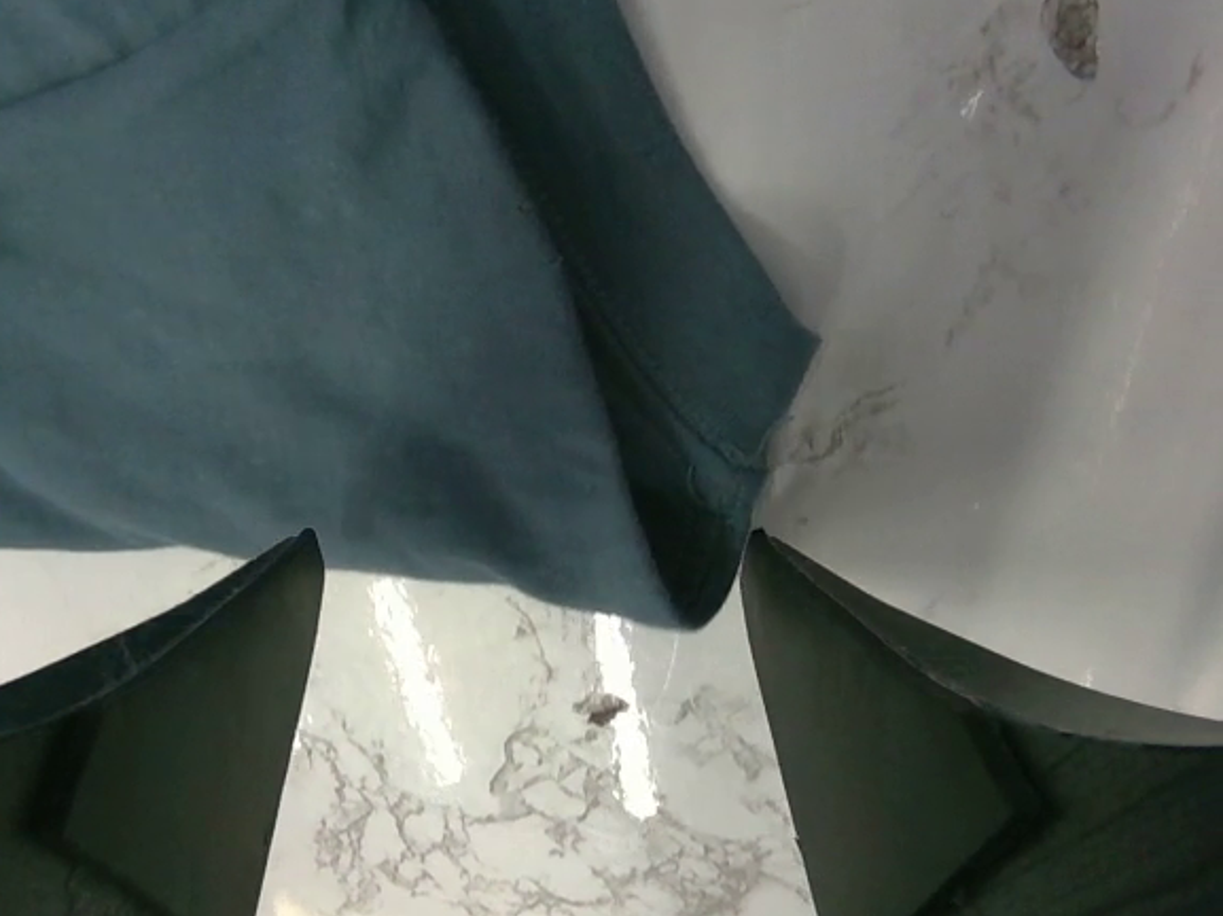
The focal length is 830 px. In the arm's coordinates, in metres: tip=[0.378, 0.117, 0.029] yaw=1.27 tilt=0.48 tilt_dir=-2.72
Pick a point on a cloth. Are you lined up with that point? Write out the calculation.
Cloth: pixel (278, 234)
Where the gripper would land: (542, 537)
Gap right in the image ≈ -0.049 m
Gap up in the image ≈ 0.053 m
Image right, in the arm's axes = (cos(yaw), sin(yaw)) = (cos(1.27), sin(1.27)) = (0.296, 0.955)
Image up, in the arm's axes = (-sin(yaw), cos(yaw)) = (-0.955, 0.296)
Move = gap right × image right + gap up × image up = -0.049 × (0.296, 0.955) + 0.053 × (-0.955, 0.296) = (-0.065, -0.031) m
New position = tip + move = (0.378, 0.117) + (-0.065, -0.031) = (0.313, 0.086) m
Distance to move = √((-0.065)² + (-0.031)²) = 0.072 m
Lined up (within 0.02 m)? 0.072 ≥ 0.02, so no
